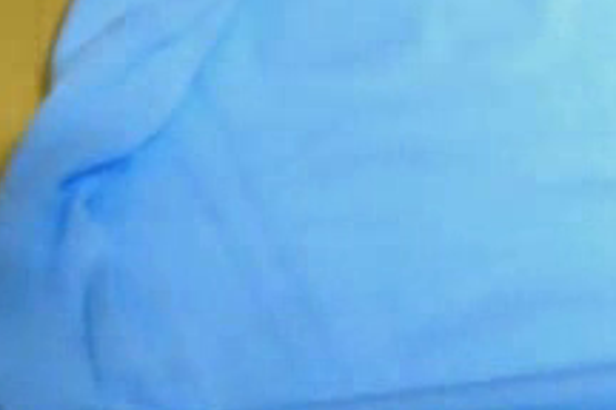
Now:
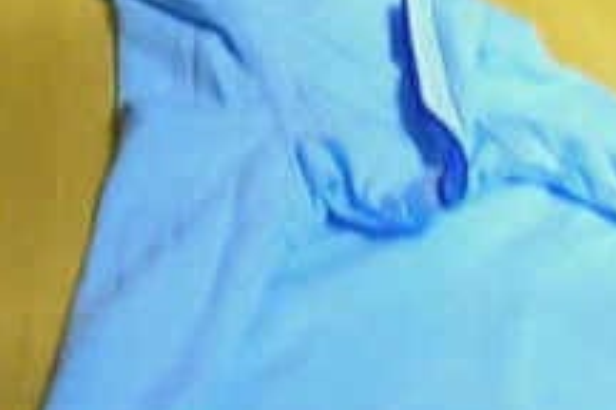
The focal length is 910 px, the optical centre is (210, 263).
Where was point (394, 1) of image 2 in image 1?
out of view
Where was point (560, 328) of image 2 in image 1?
out of view
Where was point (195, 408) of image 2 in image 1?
[227, 5]
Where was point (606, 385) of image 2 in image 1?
out of view
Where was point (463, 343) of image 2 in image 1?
out of view
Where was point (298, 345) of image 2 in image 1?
out of view
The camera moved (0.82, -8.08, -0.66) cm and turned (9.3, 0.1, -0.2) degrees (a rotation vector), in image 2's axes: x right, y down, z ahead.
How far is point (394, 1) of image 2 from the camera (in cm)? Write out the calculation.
In image 1: out of view, so can't triangulate
Depth by eye ≈ 38.7 cm
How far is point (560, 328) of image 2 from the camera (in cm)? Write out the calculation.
In image 1: out of view, so can't triangulate
Depth by eye ≈ 26.0 cm
